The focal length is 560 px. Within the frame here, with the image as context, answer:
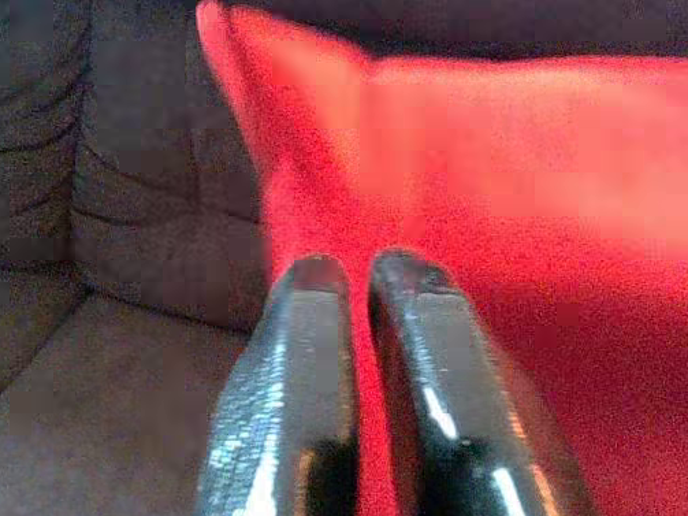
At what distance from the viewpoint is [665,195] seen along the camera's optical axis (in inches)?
5.09

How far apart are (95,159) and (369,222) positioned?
0.469 meters

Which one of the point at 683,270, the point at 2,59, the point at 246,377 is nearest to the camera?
the point at 246,377

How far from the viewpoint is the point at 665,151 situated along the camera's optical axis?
137 mm

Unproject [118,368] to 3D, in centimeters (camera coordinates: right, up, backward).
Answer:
(-20.7, -10.1, -50.4)

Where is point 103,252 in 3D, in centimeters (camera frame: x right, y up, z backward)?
(-24.4, 0.6, -55.2)

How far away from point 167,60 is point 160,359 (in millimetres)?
270

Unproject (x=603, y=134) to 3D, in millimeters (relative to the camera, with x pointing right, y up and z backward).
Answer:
(65, 31, -142)

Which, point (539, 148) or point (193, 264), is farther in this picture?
point (193, 264)

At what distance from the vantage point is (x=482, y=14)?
41.6 cm

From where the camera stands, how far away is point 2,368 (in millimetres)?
488

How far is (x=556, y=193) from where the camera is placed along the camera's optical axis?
0.435 ft

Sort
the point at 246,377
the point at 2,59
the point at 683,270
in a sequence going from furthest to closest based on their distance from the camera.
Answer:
the point at 2,59
the point at 683,270
the point at 246,377

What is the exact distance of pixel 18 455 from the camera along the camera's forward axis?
1.404 feet

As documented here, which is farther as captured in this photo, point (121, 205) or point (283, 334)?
point (121, 205)

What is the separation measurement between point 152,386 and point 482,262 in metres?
0.433

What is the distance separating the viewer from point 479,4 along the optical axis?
412 millimetres

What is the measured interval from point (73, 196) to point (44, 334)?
137 millimetres

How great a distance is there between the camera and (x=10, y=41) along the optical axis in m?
0.472

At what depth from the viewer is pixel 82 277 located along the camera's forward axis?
572 mm

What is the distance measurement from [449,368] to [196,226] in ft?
1.593

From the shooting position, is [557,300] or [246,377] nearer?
[246,377]

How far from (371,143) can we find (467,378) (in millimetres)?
86
